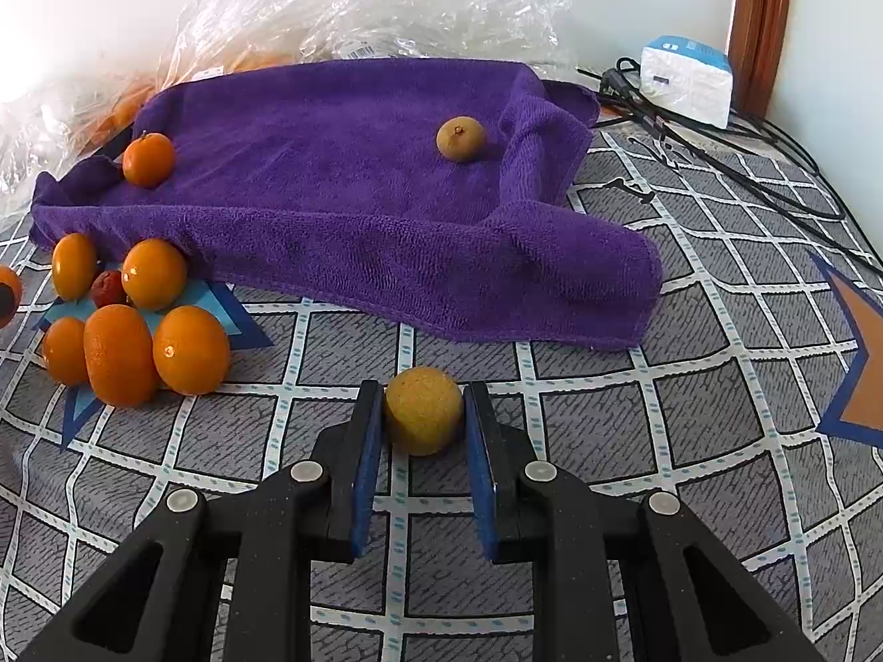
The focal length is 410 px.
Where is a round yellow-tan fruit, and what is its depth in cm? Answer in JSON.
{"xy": [424, 402], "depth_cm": 10.7}
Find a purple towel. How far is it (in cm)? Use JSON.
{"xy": [309, 183], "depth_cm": 22.3}
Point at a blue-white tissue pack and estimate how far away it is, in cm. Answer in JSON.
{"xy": [687, 78], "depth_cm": 26.8}
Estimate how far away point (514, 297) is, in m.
0.14
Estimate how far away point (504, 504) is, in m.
0.07
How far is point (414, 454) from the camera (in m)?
0.11
